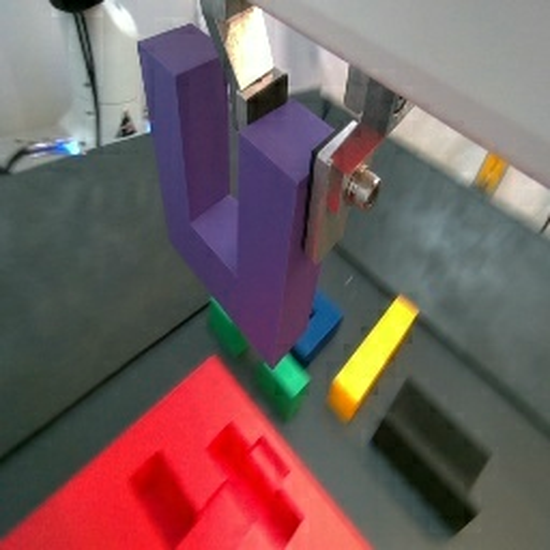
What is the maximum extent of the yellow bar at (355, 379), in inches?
8.2 inches
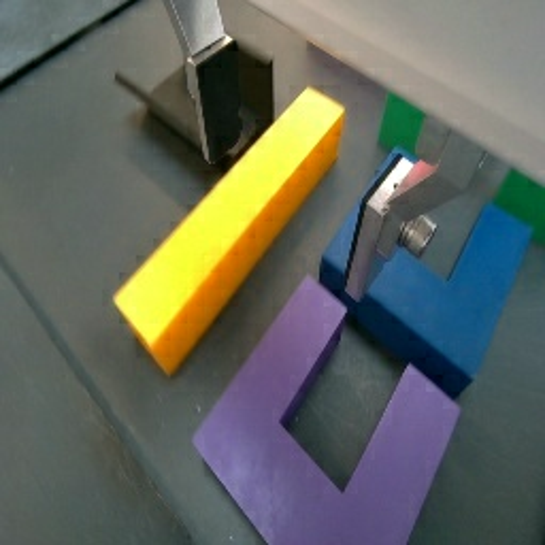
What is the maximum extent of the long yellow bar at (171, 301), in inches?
7.8 inches
